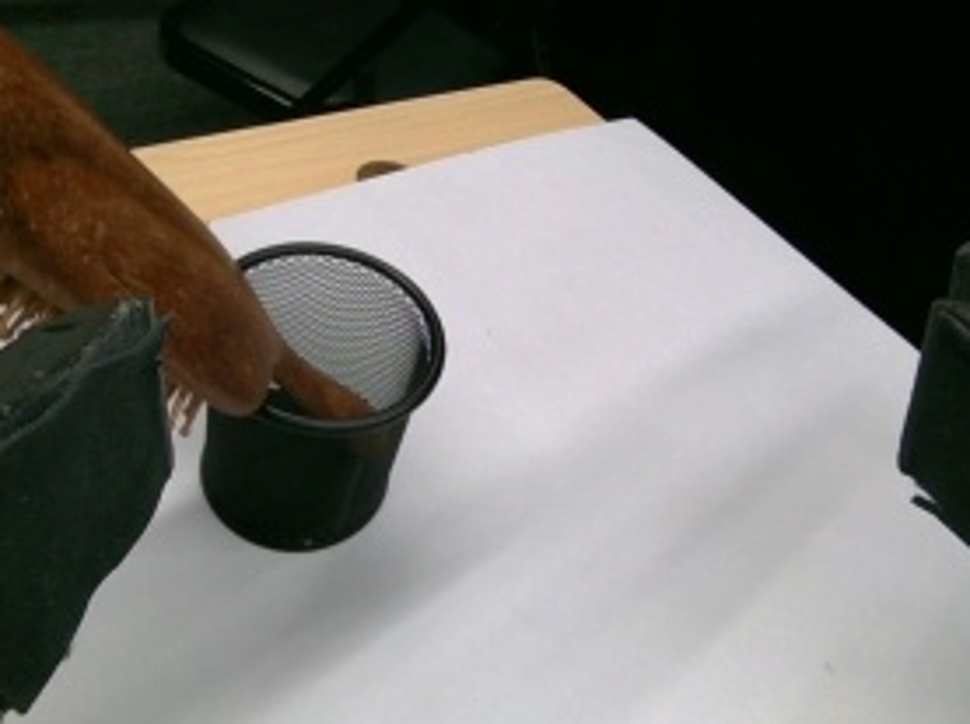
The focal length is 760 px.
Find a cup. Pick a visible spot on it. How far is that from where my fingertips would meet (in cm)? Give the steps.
Where the fingertips would meet: pixel (555, 368), depth: about 11.2 cm
Cup: pixel (299, 470), depth: about 27.3 cm
Forward = object depth - fingertip depth = 27.3 - 11.2 = 16.1 cm
Right of the fingertips: about -7.7 cm
Down from the fingertips: about 4.6 cm
Straight-line distance = sqrt(forward^2 + right^2 + down^2) = sqrt(16.1^2 + (-7.7)^2 + 4.6^2) = 18.4 cm
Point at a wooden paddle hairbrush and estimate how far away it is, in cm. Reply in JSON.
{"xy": [50, 229], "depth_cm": 16.1}
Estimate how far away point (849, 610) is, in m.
0.384
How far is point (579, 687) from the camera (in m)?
0.316
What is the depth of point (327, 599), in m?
0.310
